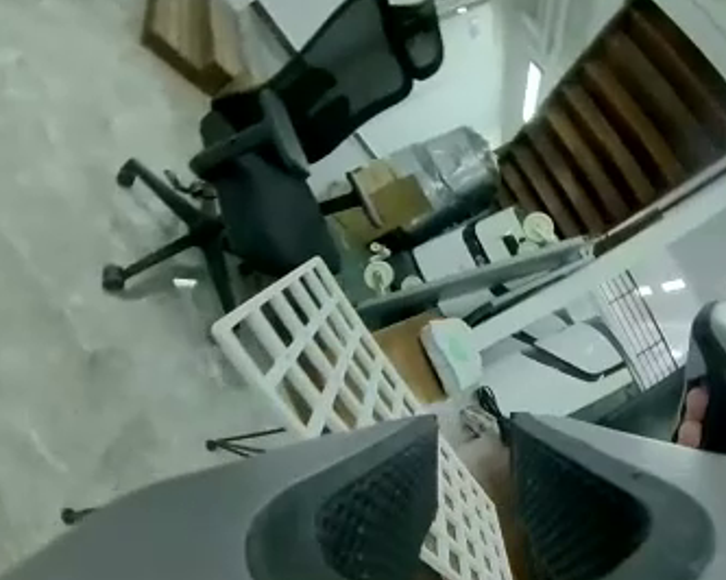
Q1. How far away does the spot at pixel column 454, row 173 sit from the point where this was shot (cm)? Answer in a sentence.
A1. The distance between the lens and the spot at pixel column 454, row 173 is 222.5 centimetres.

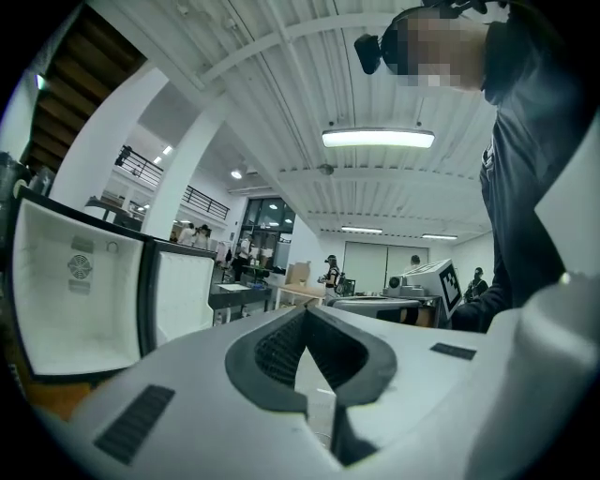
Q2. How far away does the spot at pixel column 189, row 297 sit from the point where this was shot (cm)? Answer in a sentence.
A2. The distance between the lens and the spot at pixel column 189, row 297 is 47.7 centimetres.

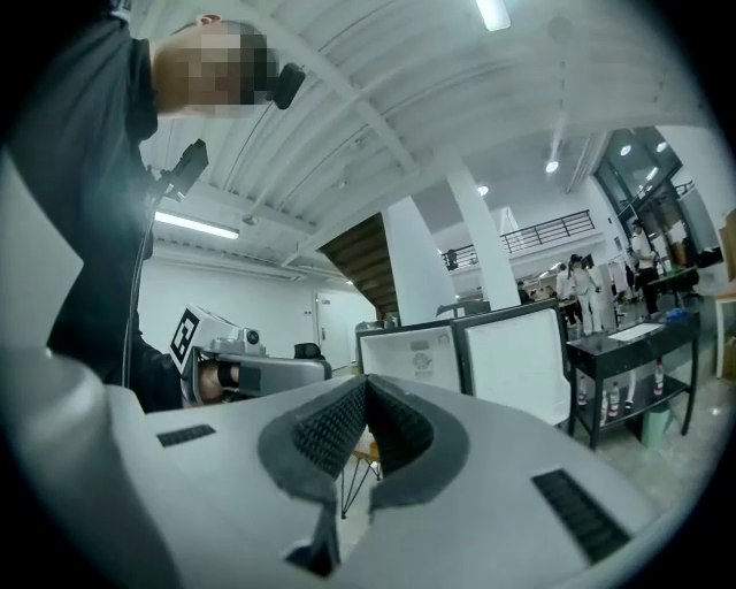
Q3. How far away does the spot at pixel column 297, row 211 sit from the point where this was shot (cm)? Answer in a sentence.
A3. The distance between the lens and the spot at pixel column 297, row 211 is 225.0 centimetres.

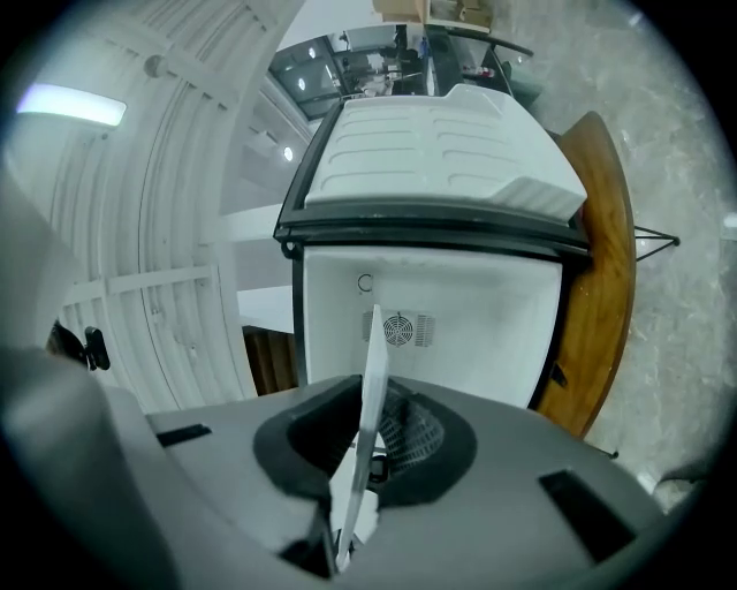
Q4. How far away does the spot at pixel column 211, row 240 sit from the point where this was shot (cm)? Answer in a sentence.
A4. The distance between the lens and the spot at pixel column 211, row 240 is 129.0 centimetres.

